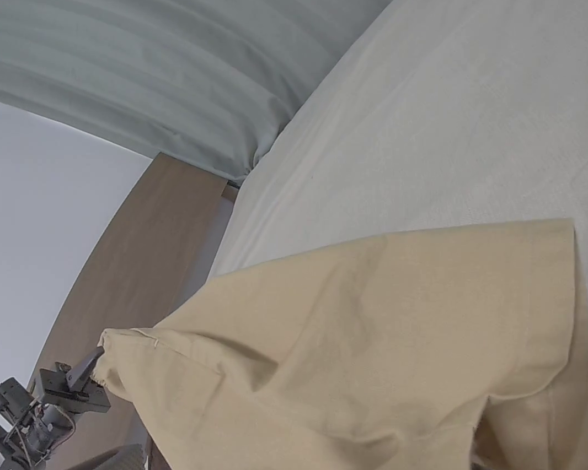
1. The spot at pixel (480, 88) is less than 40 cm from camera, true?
yes
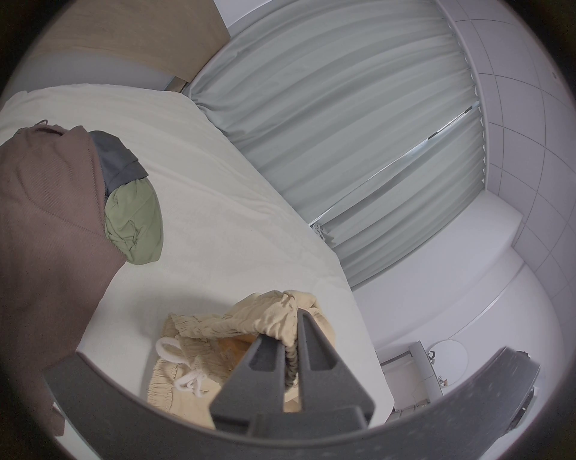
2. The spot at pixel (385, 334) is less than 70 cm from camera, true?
no
